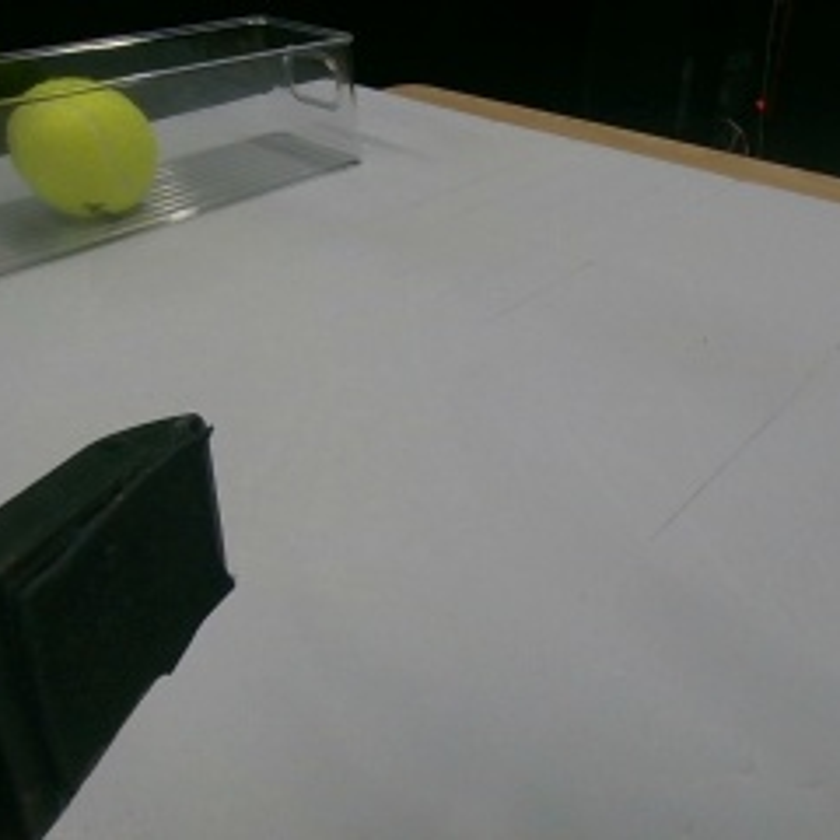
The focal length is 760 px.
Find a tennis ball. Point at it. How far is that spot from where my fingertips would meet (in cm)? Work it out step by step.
Where the fingertips would meet: pixel (587, 464), depth: about 11.2 cm
Tennis ball: pixel (82, 141), depth: about 34.7 cm
Ahead = object depth - fingertip depth = 34.7 - 11.2 = 23.5 cm
Right of the fingertips: about -21.3 cm
Down from the fingertips: about -13.4 cm
Distance = sqrt(ahead^2 + right^2 + down^2) = sqrt(23.5^2 + (-21.3)^2 + (-13.4)^2) = 34.4 cm
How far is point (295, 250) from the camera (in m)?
0.370
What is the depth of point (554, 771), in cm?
16.1
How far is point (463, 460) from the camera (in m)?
0.242
